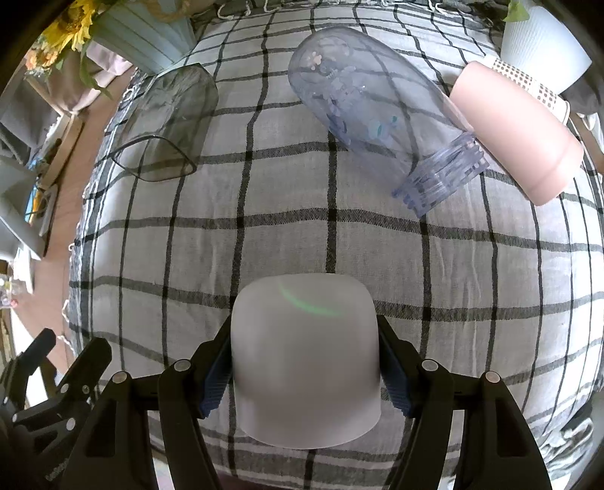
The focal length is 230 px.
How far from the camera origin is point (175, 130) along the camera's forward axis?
12.2 centimetres

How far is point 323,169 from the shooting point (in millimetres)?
145

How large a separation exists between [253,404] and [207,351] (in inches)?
1.10

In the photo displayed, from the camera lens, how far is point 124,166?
175 millimetres

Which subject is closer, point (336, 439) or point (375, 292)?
point (336, 439)

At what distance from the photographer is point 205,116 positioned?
16.2 centimetres

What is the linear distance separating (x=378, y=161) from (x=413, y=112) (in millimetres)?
31

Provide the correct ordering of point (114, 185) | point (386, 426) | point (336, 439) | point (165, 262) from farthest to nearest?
point (114, 185), point (165, 262), point (386, 426), point (336, 439)

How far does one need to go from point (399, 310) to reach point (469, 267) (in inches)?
2.22

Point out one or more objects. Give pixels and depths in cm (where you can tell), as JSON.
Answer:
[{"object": "white plant pot", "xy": [544, 49]}, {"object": "dotted paper cup", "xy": [529, 81]}, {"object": "dark square clear cup", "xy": [165, 124]}, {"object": "checked cloth", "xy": [471, 286], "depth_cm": 12.0}, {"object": "white cup", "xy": [305, 357], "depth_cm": 7.8}, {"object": "bluish clear bottle", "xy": [373, 112]}]

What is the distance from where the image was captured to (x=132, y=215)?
16.4cm

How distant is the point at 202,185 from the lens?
15.7 cm

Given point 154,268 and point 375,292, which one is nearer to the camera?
point 375,292

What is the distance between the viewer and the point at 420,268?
0.128 meters

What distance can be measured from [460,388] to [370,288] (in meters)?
0.078

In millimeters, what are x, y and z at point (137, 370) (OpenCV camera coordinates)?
(-143, 95, 144)

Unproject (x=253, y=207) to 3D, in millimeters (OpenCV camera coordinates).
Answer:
(-34, -34, 148)

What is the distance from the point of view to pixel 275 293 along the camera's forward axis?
0.087 m
